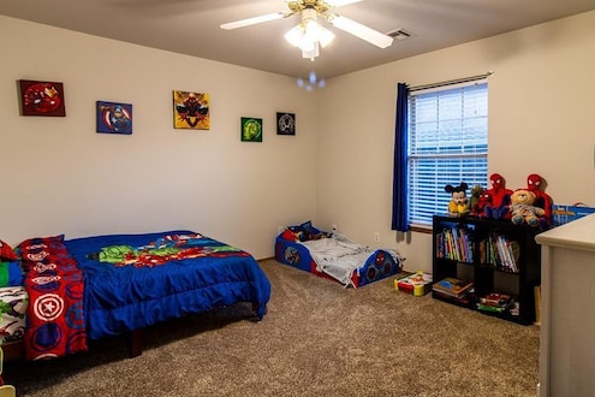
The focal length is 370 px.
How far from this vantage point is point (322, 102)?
487cm

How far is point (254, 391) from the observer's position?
2030 millimetres

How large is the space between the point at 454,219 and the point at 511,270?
1.93 ft

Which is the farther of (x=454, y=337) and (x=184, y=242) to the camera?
(x=184, y=242)

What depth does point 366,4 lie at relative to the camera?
2.52m

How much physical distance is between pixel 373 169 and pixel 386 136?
418 mm

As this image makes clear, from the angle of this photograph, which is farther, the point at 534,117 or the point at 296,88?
the point at 296,88

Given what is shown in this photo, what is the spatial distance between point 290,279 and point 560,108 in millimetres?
2867

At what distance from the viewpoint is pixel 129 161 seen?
3632mm

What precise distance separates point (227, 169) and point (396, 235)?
206 centimetres

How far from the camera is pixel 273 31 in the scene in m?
3.10

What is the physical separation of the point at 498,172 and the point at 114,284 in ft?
10.3

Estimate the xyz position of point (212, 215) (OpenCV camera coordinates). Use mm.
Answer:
(-950, 188, 4215)

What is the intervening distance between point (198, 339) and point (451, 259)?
2.20m

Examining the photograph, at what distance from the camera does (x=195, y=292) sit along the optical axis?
2.58m

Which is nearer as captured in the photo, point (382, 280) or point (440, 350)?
point (440, 350)

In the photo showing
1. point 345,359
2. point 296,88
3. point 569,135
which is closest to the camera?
point 345,359

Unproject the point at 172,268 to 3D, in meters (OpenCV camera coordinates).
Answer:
(-0.83, 0.47, 2.55)

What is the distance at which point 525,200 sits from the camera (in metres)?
2.83

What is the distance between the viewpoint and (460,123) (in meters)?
3.53

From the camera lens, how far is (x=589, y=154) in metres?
2.70

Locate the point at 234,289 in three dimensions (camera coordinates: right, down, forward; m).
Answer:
(-0.45, 0.66, 2.76)

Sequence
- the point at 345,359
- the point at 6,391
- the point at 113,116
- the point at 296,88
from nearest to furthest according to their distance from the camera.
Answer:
the point at 6,391 → the point at 345,359 → the point at 113,116 → the point at 296,88
